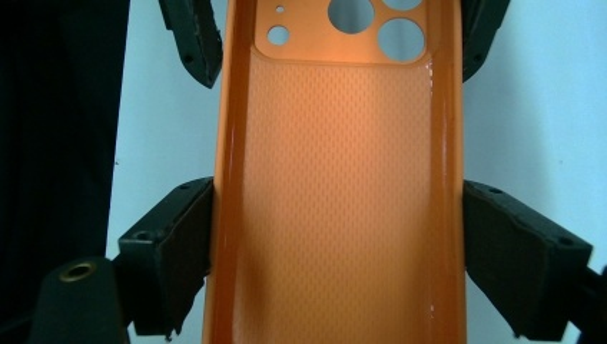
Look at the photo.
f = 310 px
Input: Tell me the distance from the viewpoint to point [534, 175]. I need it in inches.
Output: 7.0 inches.
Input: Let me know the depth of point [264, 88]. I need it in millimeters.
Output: 99 millimeters.
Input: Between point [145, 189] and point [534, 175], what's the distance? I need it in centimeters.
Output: 22.4 centimeters.
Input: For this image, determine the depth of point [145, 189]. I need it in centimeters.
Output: 17.9 centimeters.
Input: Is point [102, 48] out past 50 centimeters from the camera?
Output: No.
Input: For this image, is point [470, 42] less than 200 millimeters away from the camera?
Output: Yes.
